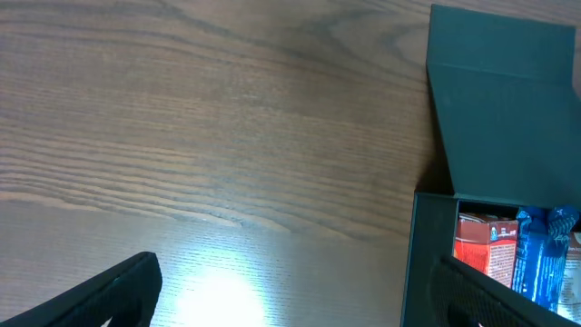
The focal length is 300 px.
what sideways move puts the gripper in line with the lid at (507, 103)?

right by 261 millimeters

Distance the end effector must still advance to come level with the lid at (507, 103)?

282 millimeters

